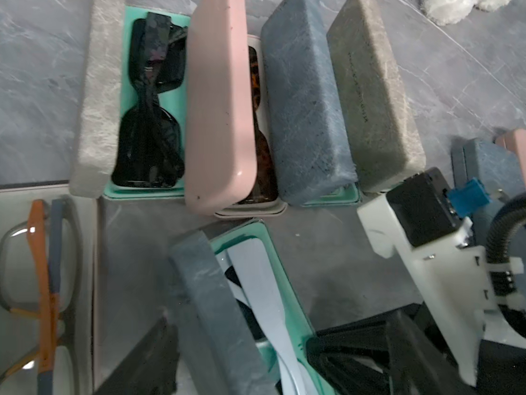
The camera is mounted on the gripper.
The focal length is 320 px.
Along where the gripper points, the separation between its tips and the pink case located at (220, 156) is 4.2in.
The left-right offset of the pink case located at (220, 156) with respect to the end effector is 1.7in left.
